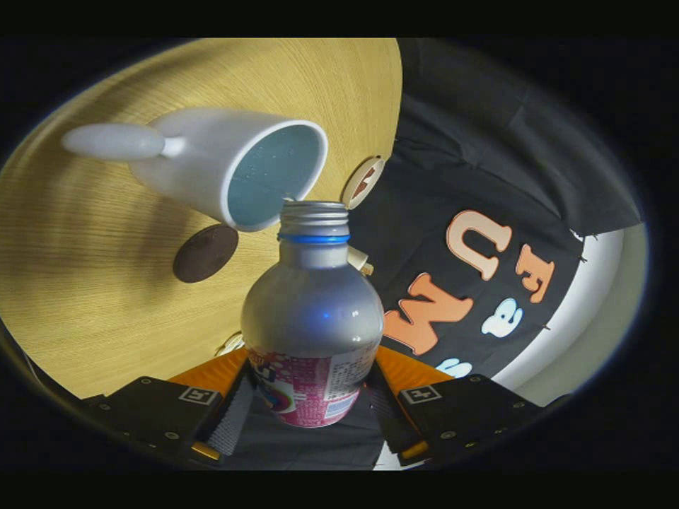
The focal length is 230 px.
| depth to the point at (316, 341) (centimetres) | 8.2 |
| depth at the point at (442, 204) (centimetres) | 78.0 |
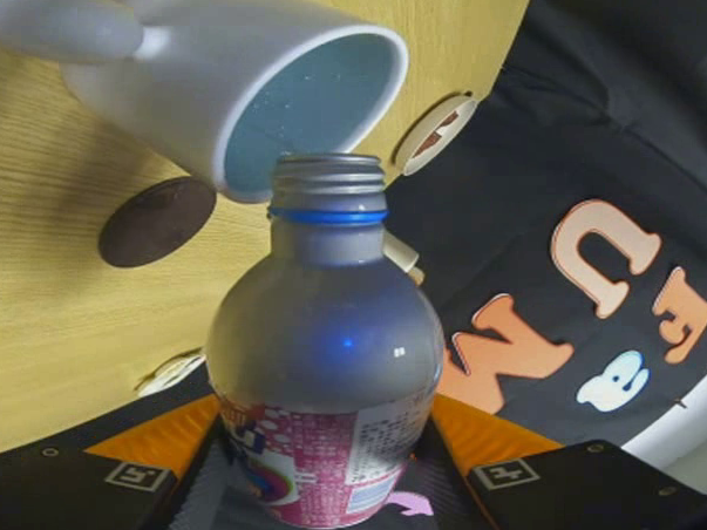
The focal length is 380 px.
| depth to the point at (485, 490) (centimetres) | 7.0 |
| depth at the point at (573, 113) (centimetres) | 79.1 |
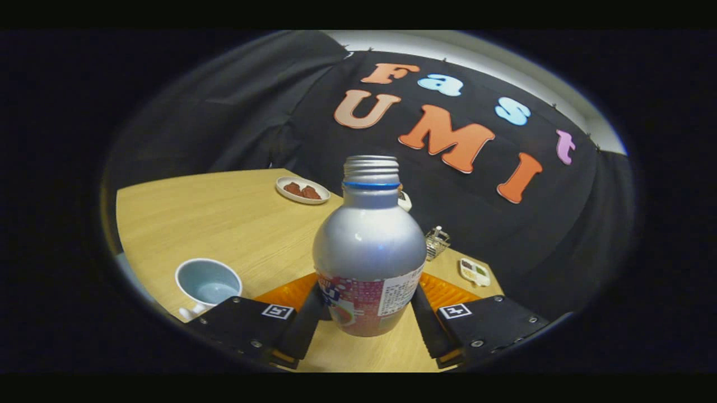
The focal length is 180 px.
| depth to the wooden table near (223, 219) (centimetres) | 33.6 |
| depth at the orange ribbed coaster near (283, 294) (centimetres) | 9.8 |
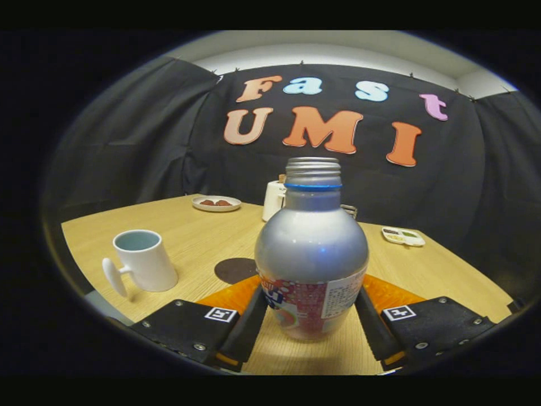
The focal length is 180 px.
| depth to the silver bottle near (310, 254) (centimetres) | 8.4 |
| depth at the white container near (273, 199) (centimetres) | 67.5 |
